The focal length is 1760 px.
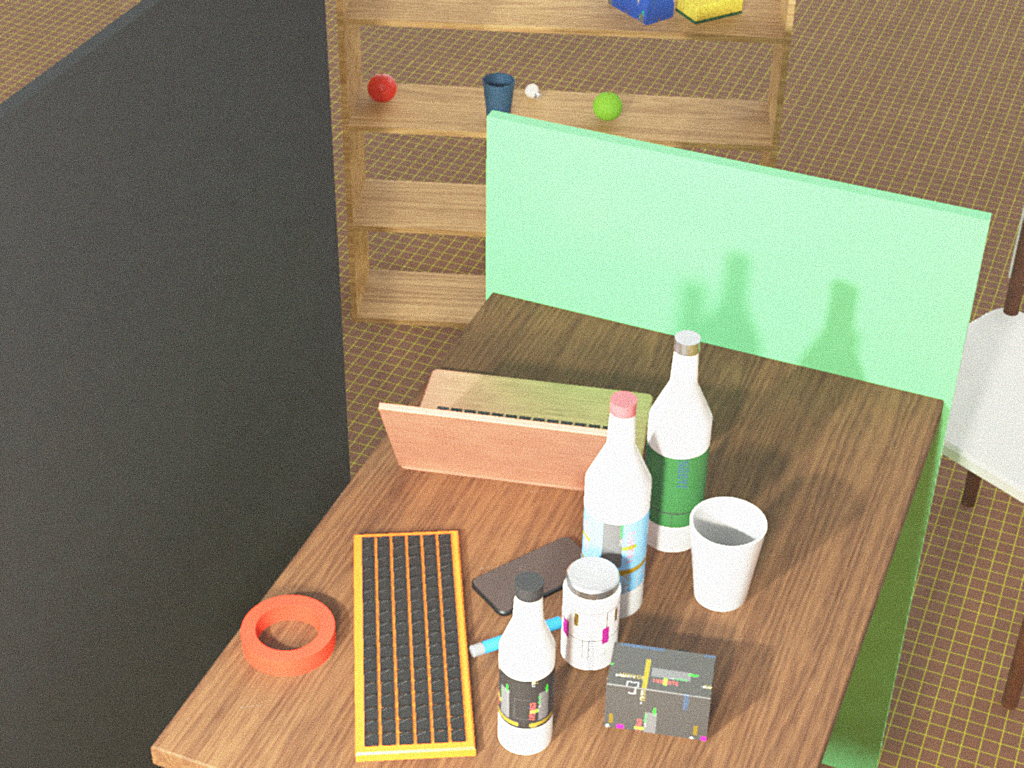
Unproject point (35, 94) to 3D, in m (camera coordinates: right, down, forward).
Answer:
(-0.515, -0.313, 1.905)

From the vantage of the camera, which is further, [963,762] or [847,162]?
[847,162]

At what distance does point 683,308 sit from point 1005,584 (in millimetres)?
1136

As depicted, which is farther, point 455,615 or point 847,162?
point 847,162

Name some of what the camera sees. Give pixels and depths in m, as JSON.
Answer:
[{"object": "laptop", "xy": [502, 437], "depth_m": 2.164}, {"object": "jar", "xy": [590, 613], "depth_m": 1.974}]

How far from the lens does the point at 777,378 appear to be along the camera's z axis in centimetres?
249.4

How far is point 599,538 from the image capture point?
203.4cm

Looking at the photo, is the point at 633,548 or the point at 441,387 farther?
the point at 441,387

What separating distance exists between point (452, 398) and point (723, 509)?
47.6cm

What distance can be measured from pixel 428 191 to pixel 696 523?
1.970 metres

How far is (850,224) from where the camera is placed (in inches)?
92.92

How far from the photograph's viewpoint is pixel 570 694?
6.578 ft

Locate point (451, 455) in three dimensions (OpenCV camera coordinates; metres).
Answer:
(-0.077, 0.091, 2.251)

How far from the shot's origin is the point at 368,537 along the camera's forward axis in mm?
2188

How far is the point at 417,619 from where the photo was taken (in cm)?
207.4

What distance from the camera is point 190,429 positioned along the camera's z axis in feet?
7.980

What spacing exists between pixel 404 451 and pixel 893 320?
70.1cm

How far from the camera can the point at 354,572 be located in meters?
2.143
